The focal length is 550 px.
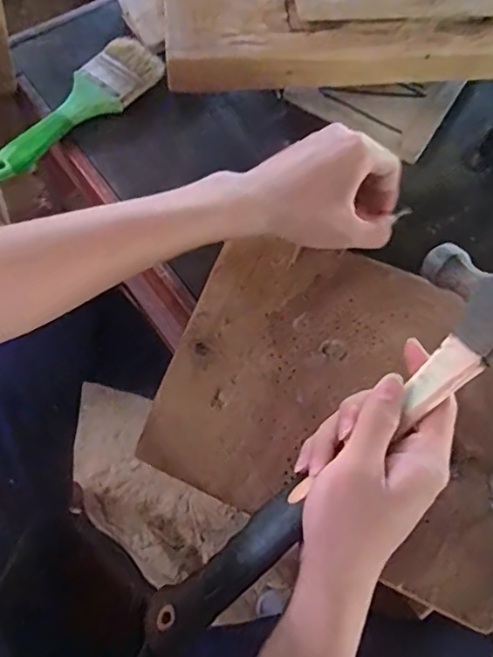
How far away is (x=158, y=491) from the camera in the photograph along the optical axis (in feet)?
3.436

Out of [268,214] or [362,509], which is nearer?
[362,509]

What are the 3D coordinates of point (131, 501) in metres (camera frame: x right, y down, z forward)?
(-0.218, 0.326, 1.044)

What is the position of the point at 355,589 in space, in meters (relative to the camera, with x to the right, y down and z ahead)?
(0.062, 0.150, 0.325)

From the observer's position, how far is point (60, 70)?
527mm

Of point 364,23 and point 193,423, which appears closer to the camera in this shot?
point 193,423

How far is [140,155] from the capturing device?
55.3cm

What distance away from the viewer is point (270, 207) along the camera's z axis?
15.27 inches

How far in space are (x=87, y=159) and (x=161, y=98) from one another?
95 mm

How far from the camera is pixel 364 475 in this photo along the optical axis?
0.327 metres

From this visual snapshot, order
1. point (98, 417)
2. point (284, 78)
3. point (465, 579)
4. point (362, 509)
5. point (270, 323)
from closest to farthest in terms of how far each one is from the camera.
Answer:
point (362, 509), point (465, 579), point (270, 323), point (284, 78), point (98, 417)

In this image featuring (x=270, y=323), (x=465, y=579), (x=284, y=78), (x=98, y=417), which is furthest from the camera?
(x=98, y=417)

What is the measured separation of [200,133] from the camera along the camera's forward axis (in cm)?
55.3

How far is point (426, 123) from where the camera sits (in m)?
0.521

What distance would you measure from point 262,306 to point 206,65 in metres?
0.211

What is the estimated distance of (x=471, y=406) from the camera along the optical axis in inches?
16.70

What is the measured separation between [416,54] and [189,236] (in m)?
0.267

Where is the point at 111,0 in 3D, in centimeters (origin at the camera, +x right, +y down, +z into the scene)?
(-14.1, -34.3, 56.4)

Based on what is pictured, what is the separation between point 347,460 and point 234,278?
0.577 ft

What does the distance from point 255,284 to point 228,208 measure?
8.0 centimetres

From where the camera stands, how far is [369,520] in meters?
0.323

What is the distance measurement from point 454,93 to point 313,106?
13.5 cm

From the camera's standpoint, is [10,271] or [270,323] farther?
[270,323]
